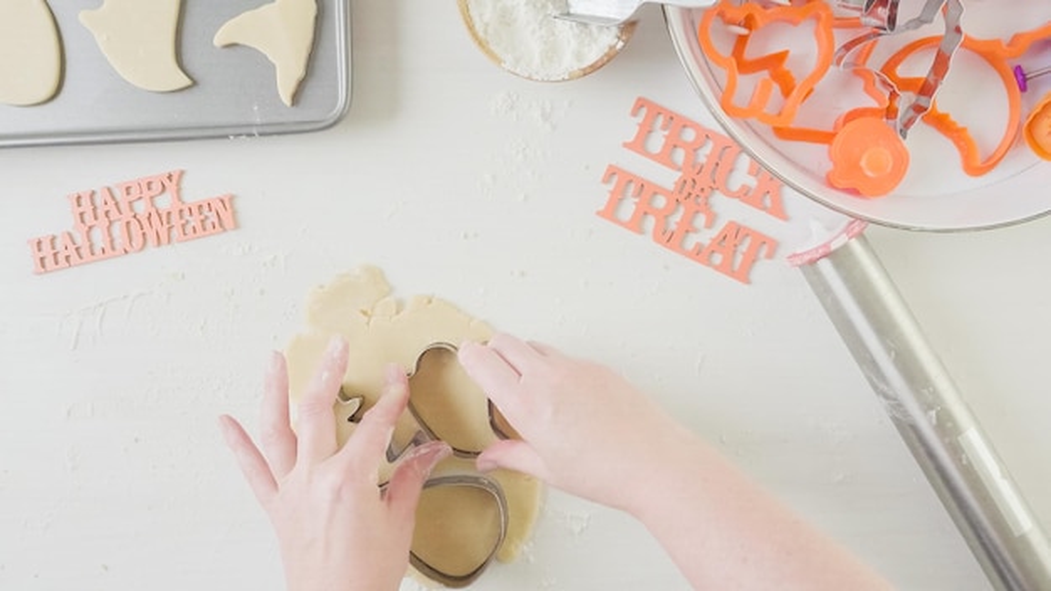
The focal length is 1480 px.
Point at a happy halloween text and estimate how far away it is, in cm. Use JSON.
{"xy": [130, 222], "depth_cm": 105.3}
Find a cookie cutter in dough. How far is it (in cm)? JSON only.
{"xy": [427, 425], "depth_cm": 105.1}
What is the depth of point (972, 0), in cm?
101.8
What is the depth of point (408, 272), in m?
1.066
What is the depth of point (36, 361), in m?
1.053
